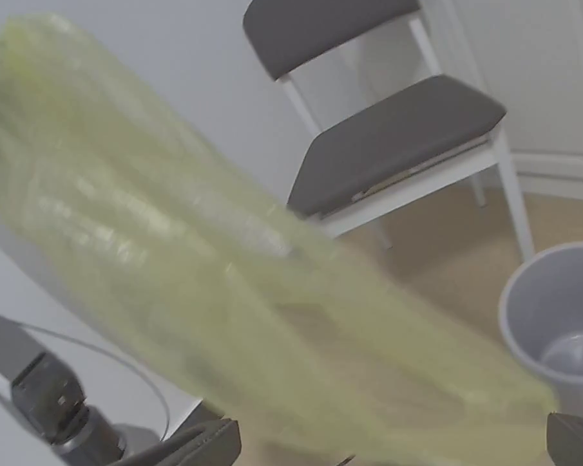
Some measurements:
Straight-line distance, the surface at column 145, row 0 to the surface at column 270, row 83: 49.2 centimetres.
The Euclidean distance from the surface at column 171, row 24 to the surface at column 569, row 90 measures 111.0 centimetres.
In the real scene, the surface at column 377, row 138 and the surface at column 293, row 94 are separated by 33.2 centimetres, point to point.
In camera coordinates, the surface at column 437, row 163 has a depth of 48.7 centimetres.
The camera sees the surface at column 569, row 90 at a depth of 51.4 centimetres.
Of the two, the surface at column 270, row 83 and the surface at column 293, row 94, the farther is the surface at column 270, row 83.
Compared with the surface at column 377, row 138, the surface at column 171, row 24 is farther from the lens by 38.9 centimetres.
